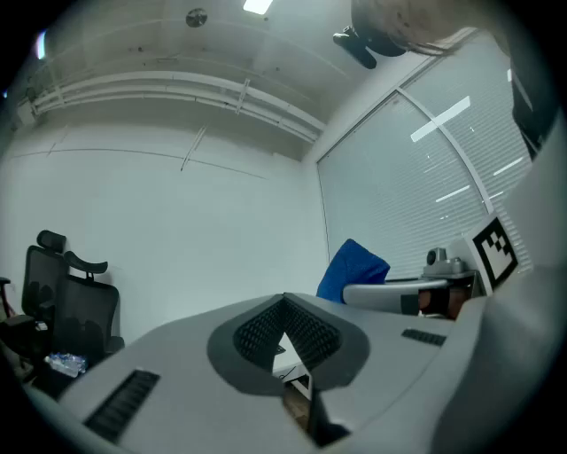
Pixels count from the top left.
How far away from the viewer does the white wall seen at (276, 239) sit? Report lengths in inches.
Roughly 49.4 inches from the viewpoint.

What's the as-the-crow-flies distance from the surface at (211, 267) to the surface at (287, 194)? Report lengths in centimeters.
105.8 centimeters

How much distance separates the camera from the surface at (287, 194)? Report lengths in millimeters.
The camera is 1487 millimeters from the surface at (287, 194).

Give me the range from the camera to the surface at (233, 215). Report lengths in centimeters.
Estimated at 112.3 centimeters.

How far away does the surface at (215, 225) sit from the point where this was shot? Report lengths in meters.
That's 1.029 meters.

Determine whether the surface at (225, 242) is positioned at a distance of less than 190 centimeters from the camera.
Yes

